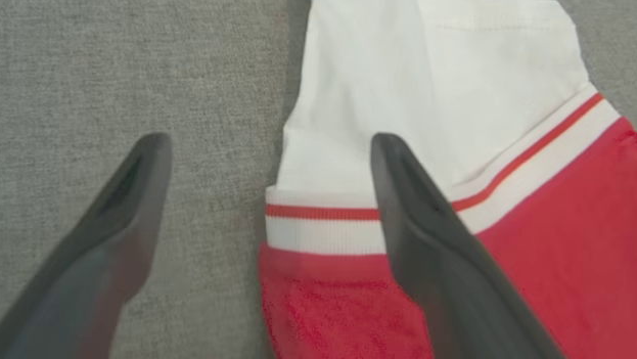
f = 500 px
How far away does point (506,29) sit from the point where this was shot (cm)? Roughly 22.2 cm.
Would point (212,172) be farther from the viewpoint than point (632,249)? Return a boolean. False
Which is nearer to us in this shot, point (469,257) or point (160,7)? Point (469,257).
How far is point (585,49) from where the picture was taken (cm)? Roughly 24.8 cm.
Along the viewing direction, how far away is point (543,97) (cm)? Roughly 21.7 cm.
